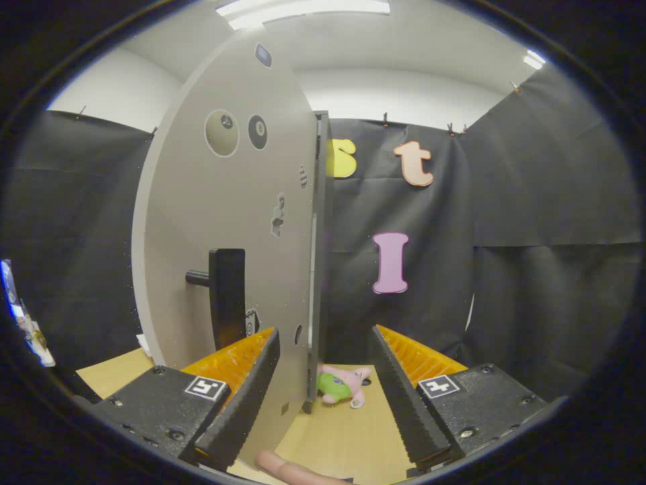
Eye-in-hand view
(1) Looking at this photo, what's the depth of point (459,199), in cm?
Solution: It's roughly 87.0 centimeters from the lens.
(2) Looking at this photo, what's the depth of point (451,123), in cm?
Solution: It's roughly 91.2 centimeters from the lens.
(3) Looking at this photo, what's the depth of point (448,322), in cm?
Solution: It's roughly 84.5 centimeters from the lens.
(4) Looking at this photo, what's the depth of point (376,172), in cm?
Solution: It's roughly 91.1 centimeters from the lens.
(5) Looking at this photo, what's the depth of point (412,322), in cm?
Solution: It's roughly 86.7 centimeters from the lens.
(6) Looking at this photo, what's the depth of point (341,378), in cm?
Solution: It's roughly 52.2 centimeters from the lens.
